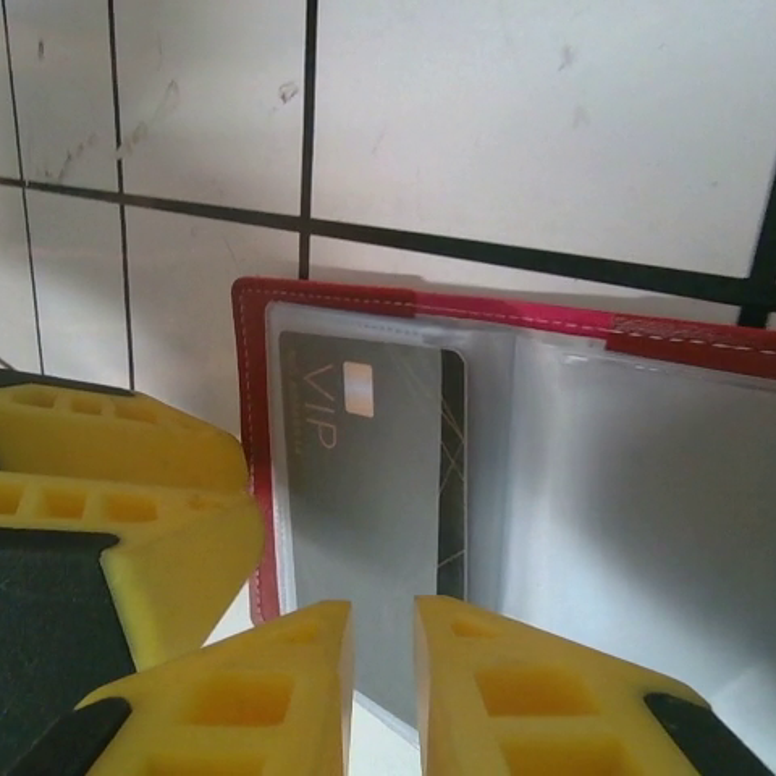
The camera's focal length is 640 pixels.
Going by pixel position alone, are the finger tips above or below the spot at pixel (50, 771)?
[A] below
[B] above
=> [B] above
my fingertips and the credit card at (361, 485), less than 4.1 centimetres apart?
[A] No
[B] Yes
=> [A] No
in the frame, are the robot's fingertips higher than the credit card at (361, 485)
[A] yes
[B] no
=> [B] no
